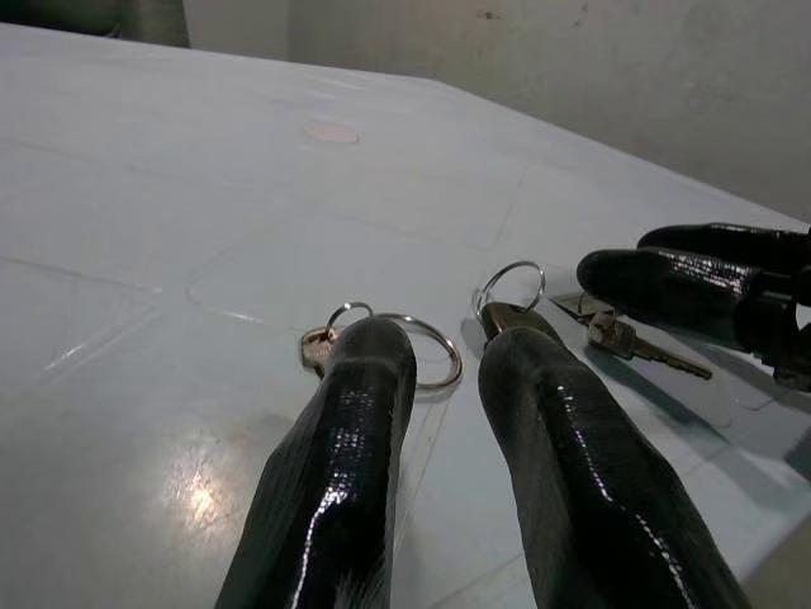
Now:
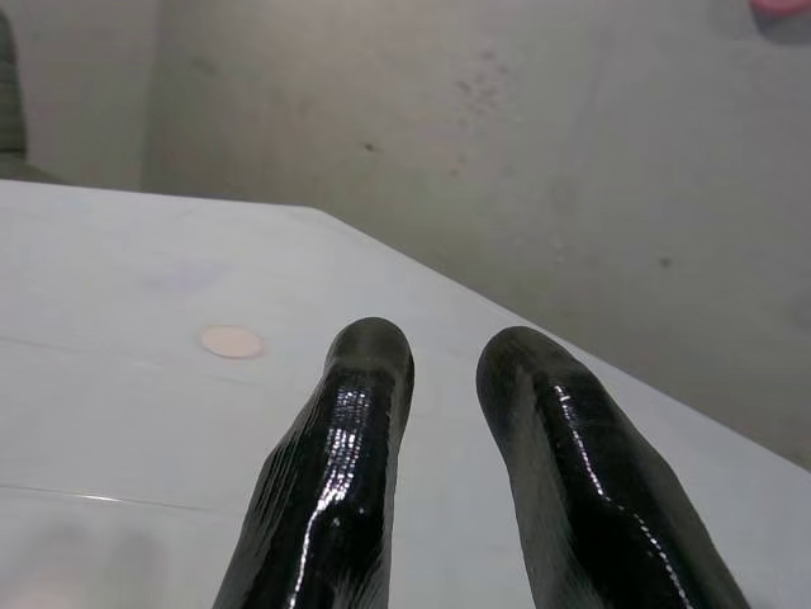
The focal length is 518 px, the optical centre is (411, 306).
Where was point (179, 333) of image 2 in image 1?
[285, 123]
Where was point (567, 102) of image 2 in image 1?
out of view
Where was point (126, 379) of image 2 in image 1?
[236, 139]
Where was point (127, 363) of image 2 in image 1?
[239, 132]
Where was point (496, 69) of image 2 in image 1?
out of view
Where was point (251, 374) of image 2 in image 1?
[346, 150]
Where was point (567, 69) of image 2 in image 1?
out of view
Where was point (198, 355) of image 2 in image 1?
[300, 136]
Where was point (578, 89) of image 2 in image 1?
out of view
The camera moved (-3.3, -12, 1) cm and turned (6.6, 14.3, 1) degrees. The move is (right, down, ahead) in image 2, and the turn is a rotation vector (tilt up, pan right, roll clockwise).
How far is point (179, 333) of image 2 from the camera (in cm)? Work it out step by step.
Same point in image 1: (285, 123)
Lens distortion: small
Without the rotation = (285, 123) rotated by (-6.6, -14.3, -1) degrees = (140, 177)
Shift in y = 177 − 333 = -156 px
Pixels from centre = 177 − 306 = -129 px
Depth = (focal length × move down − pixels from centre × move ahead) / shift = (518 × (-12) − (-129) × 1) / (-156) = (-6216 − (-129)) / (-156) = -6087 / (-156) = 39.0 cm
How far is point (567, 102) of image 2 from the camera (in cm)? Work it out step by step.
Same point in image 1: out of view, so can't triangulate
Depth ≈ 79.0 cm
